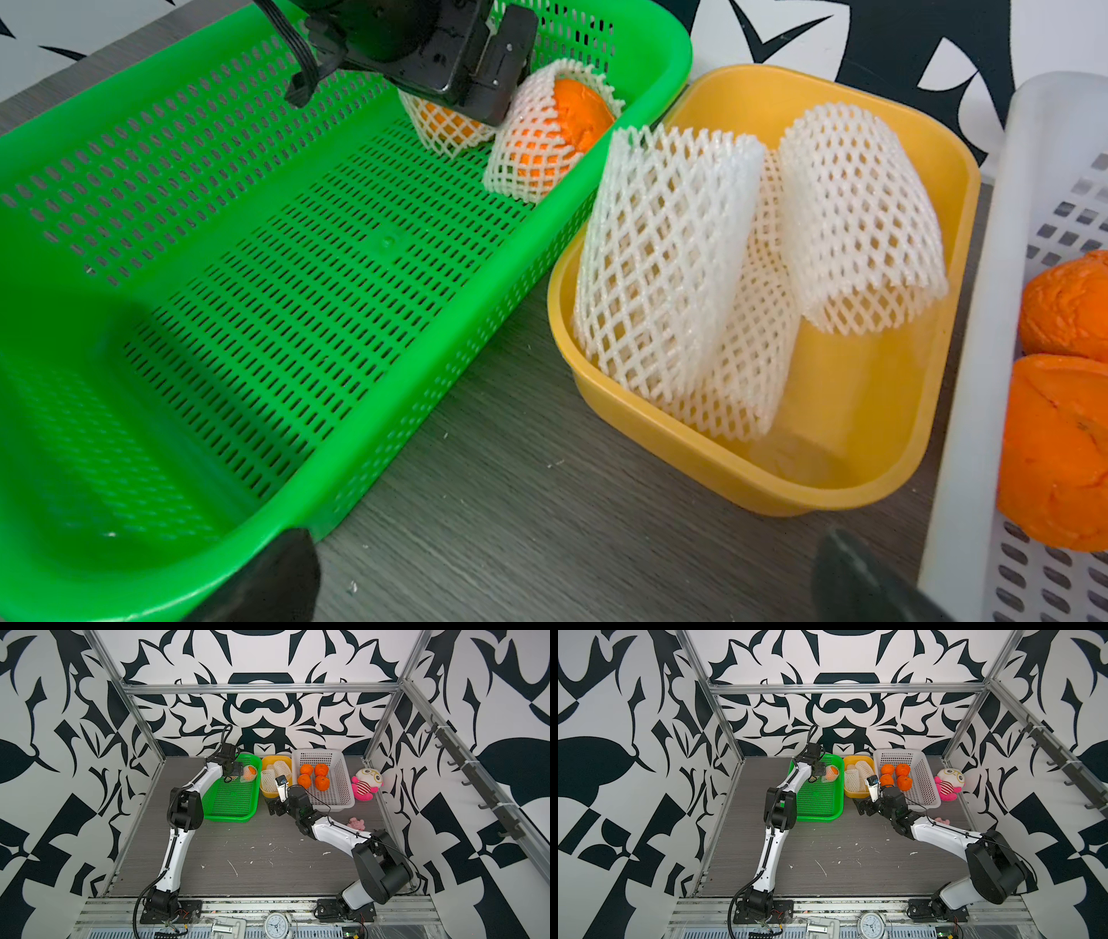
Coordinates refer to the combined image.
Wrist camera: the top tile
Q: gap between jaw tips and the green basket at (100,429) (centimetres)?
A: I'd put it at 25.9 cm.
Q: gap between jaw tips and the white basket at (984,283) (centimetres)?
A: I'd put it at 17.5 cm.
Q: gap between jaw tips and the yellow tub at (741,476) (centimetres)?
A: I'd put it at 11.6 cm.
